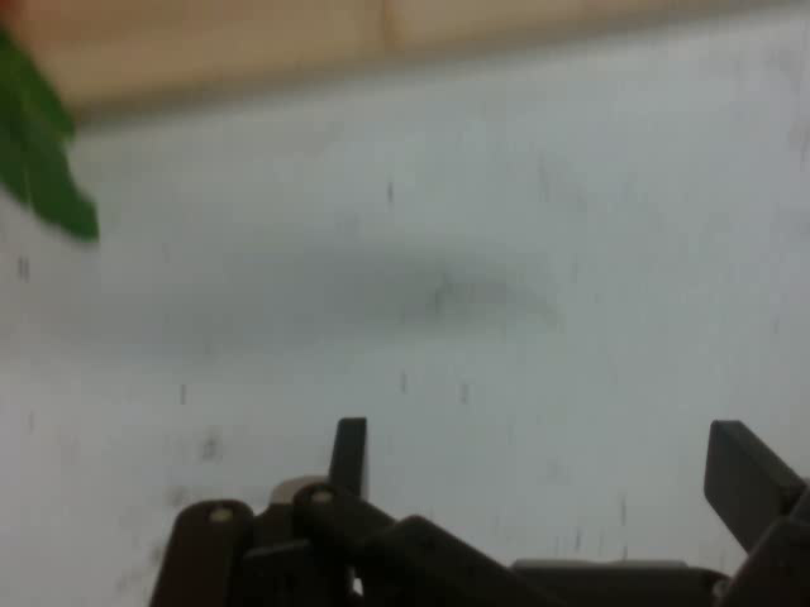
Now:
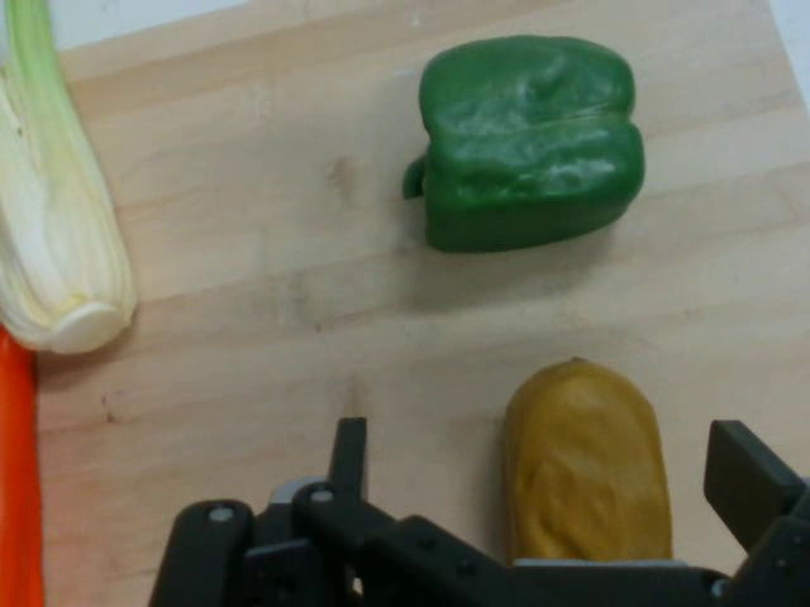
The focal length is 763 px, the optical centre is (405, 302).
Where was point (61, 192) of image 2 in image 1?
out of view
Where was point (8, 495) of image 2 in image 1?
out of view
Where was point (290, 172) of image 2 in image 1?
out of view
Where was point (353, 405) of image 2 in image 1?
out of view
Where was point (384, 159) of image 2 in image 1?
out of view
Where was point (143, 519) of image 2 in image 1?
out of view
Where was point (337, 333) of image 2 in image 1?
out of view
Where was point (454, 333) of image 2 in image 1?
out of view
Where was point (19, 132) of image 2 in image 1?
out of view
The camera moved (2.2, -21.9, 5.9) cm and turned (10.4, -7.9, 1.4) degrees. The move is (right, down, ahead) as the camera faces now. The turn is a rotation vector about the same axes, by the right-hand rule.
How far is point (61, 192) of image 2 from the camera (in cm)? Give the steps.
Match in image 1: out of view, so can't triangulate
Depth ≈ 33.1 cm
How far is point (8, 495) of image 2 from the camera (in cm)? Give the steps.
Match in image 1: out of view, so can't triangulate
Depth ≈ 30.6 cm
